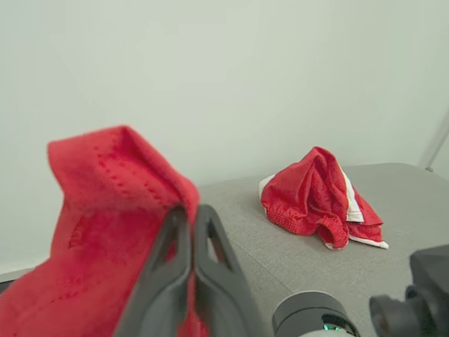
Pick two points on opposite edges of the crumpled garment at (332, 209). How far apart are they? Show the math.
True size ≈ 10.5 cm
Endpoints: (298, 235), (356, 192)
Size in the image = √((356 - 298)² + (235 - 192)²) = 72 px
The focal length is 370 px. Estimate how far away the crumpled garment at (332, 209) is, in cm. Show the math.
Distance = focal length × true size / size in the image = 370 × 10.5 / 72 = 54.0 cm
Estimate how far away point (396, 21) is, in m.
0.955
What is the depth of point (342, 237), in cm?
51.6
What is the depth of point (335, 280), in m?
0.473
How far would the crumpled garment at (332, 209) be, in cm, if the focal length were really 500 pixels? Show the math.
Distance = focal length × true size / size in the image = 500 × 10.5 / 72 = 72.9 cm
